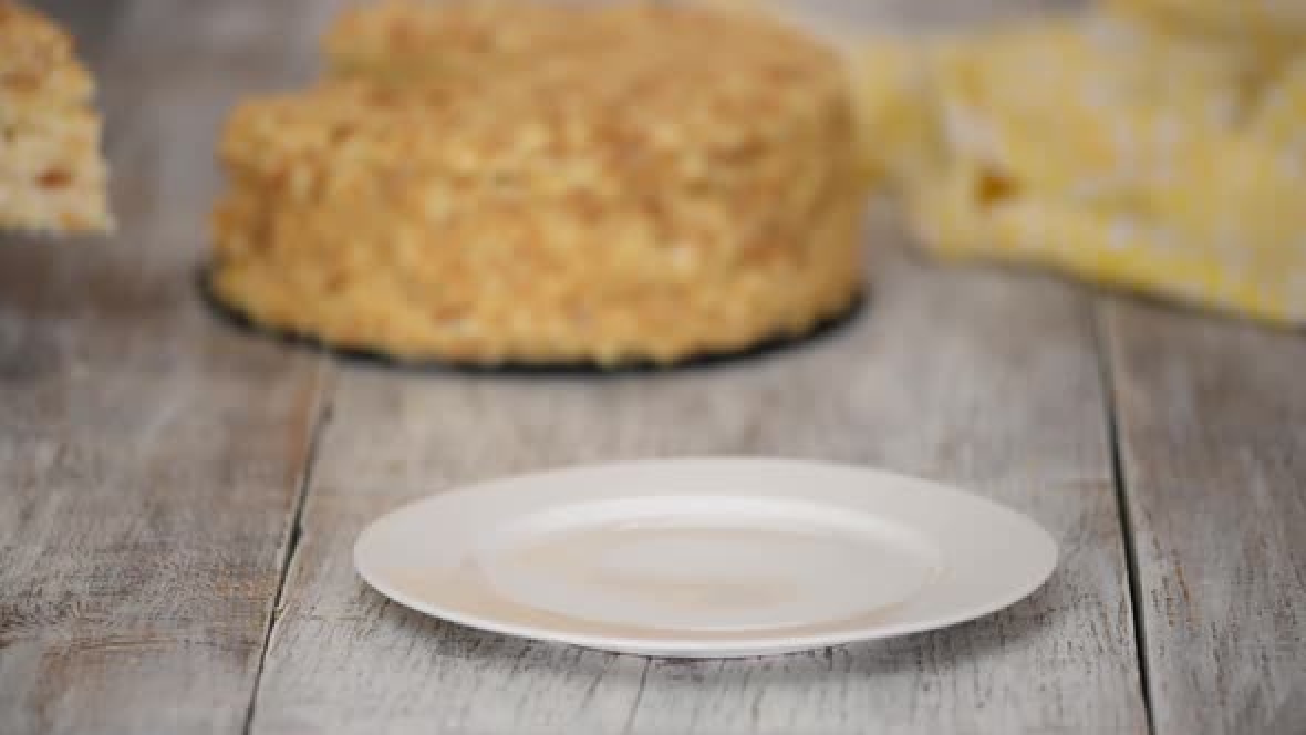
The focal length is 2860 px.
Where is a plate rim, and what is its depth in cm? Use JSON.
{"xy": [705, 643], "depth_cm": 74.7}
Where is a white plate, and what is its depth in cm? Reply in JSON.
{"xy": [707, 558], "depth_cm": 82.4}
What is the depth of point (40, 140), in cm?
94.3
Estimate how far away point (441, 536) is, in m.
0.817
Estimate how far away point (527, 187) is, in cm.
102.7
